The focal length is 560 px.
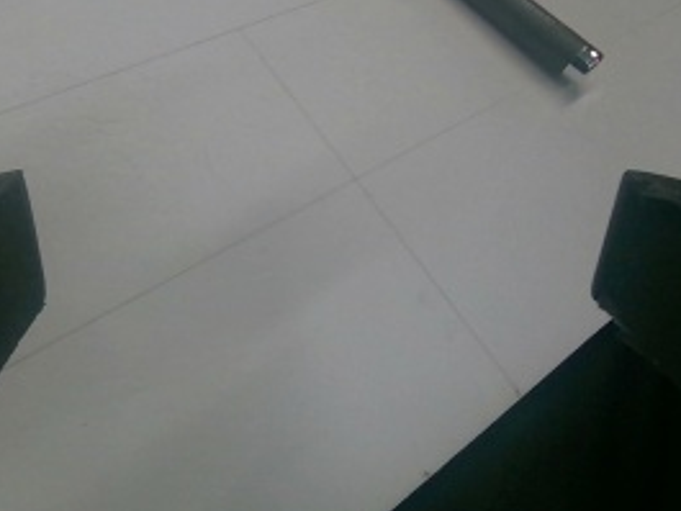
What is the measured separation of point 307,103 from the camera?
248mm

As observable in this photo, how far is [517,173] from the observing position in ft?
0.875

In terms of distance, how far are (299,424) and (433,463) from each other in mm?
49

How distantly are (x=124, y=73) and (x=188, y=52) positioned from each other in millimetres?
31

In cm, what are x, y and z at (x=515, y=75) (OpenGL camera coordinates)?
(8.8, 9.2, -29.3)

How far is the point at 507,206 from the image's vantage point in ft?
0.843

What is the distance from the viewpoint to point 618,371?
241 millimetres

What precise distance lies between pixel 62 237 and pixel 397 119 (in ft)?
0.502

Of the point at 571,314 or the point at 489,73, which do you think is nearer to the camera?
the point at 571,314

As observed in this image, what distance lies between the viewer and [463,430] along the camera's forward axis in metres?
0.209

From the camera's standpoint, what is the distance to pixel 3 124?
0.202 m

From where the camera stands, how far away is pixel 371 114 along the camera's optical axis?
25.6 cm

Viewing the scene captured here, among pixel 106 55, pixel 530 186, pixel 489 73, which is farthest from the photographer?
pixel 489 73

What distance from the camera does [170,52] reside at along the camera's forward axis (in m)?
0.238

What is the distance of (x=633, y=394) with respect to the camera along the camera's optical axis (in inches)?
9.38

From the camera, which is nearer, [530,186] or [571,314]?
[571,314]

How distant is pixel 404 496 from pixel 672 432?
0.118 metres

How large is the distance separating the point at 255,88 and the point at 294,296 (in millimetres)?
98

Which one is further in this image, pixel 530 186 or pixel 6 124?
pixel 530 186

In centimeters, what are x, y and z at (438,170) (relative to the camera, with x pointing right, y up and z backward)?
(4.3, 3.8, -25.4)

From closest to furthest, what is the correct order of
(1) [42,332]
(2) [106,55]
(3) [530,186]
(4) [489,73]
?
(1) [42,332] → (2) [106,55] → (3) [530,186] → (4) [489,73]

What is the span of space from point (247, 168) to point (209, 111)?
31 mm

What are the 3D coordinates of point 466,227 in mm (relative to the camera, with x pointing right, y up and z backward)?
(53, 12, -246)
